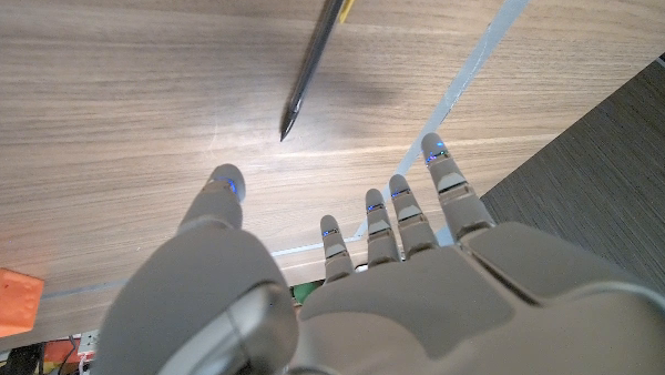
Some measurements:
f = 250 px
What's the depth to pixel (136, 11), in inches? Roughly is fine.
5 inches
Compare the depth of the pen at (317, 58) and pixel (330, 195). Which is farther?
pixel (330, 195)
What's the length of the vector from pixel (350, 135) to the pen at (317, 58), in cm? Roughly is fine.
8 centimeters
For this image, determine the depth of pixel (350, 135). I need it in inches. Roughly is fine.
9 inches
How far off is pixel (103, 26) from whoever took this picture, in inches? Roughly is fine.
5 inches
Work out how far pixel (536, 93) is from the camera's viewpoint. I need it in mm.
250 millimeters
